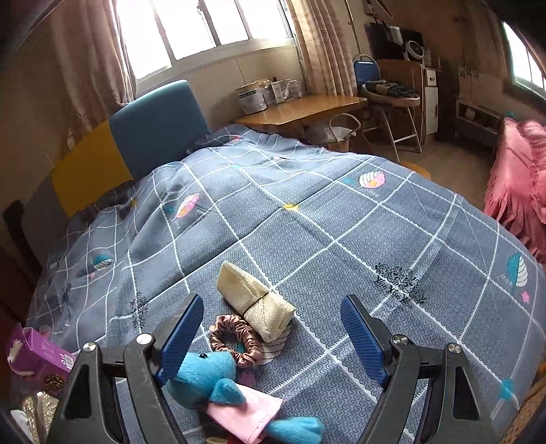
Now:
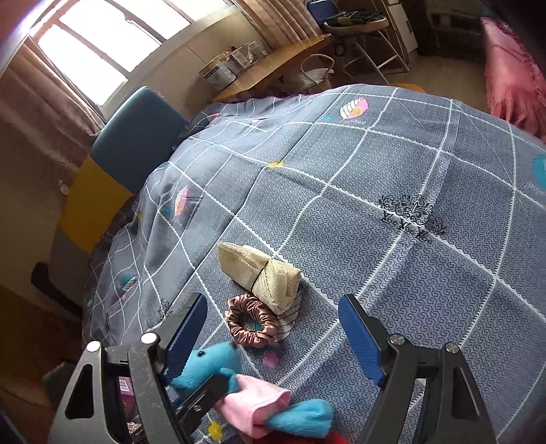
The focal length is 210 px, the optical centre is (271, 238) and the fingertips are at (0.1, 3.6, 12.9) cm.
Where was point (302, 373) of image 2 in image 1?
[280, 396]
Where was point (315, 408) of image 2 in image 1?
[310, 421]
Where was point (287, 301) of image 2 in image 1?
[278, 332]
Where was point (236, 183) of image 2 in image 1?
[249, 211]
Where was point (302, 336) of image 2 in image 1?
[285, 364]
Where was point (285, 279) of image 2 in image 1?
[283, 312]
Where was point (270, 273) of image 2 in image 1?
[269, 304]
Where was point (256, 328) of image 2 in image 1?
[239, 349]
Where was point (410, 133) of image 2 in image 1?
[414, 216]
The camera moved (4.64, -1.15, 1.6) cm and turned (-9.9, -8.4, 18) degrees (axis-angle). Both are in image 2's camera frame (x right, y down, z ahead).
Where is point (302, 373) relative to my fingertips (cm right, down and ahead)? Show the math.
In image 1: (280, 396)
Lens distortion: too large to triangulate
Depth by eye: about 16.1 cm
Right of the camera: about 2.8 cm
Down from the camera: about 12.2 cm
Offset = (right, down, depth) - fingertips = (2.8, 12.2, 16.1) - (0.1, 3.6, 12.9) = (2.7, 8.6, 3.2) cm
Between the fingers? no
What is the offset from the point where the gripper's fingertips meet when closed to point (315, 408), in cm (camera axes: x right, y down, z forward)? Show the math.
In image 1: (310, 421)
Lens distortion: too large to triangulate
Depth by eye: about 11.1 cm
Right of the camera: about 3.1 cm
Down from the camera: about 12.1 cm
Offset = (right, down, depth) - fingertips = (3.1, 12.1, 11.1) - (0.1, 3.6, 12.9) = (3.0, 8.5, -1.8) cm
Between the fingers? no
